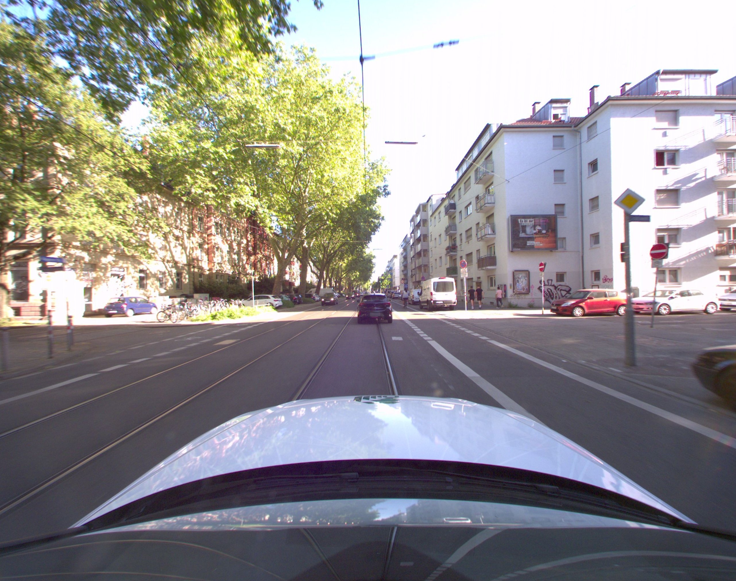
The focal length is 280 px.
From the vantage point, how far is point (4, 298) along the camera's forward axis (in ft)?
52.7

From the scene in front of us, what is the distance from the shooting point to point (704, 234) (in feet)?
61.7

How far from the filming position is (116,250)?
2377 cm

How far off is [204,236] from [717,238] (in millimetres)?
48421

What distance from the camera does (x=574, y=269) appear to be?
71.7 feet

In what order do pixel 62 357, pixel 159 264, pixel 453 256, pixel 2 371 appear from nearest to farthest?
pixel 2 371 → pixel 62 357 → pixel 159 264 → pixel 453 256

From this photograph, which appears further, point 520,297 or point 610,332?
point 520,297

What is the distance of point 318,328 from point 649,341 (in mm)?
10873

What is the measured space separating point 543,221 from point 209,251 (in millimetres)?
37402

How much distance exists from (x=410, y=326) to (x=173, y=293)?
29.0 metres

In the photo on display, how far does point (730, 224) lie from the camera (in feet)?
60.4

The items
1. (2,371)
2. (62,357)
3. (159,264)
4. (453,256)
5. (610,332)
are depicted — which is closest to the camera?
(2,371)

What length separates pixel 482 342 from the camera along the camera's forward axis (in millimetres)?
8396

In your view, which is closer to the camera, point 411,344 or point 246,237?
point 411,344

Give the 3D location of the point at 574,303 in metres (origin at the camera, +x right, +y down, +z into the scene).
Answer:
(11.41, 0.72, 15.15)

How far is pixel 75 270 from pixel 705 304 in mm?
39781

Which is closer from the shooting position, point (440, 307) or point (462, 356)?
point (462, 356)

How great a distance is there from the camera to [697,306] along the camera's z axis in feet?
48.9

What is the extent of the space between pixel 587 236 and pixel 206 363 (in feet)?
85.4

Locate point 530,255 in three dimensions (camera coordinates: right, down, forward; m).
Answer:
(12.92, -2.77, 21.86)

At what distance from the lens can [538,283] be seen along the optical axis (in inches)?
860

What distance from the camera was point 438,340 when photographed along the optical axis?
877 centimetres

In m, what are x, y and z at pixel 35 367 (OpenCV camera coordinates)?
(-7.97, 1.83, 6.84)
